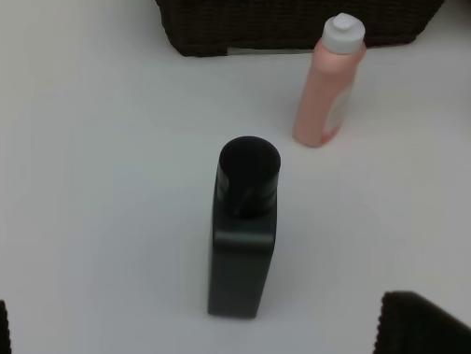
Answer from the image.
The gripper is lined up with the dark brown basket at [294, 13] once it moves 100 mm right and 11 mm up.
The distance from the fingertips to the pink bottle at [328, 83] is 313 mm.
Measured sideways from the fingers, the position of the dark green pump bottle at [246, 238] is 33 mm right.
